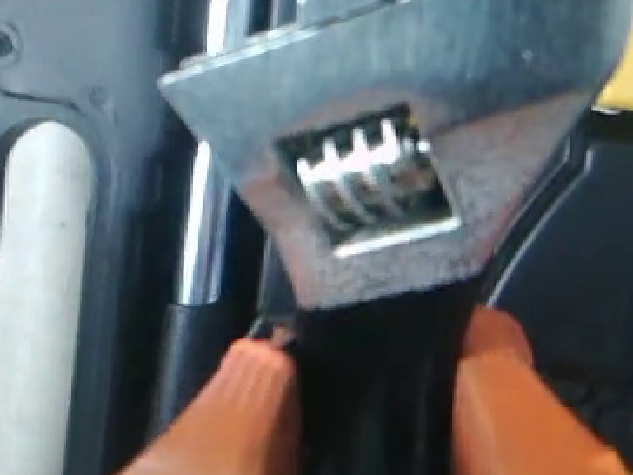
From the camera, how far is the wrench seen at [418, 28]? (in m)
0.090 meters
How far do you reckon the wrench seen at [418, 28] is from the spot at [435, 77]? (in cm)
0.6 centimeters
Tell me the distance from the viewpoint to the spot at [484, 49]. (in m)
0.089 meters
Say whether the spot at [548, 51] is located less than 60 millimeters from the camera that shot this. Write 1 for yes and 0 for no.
0
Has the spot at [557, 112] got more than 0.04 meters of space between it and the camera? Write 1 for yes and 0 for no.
1
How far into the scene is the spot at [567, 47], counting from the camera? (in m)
0.088 meters
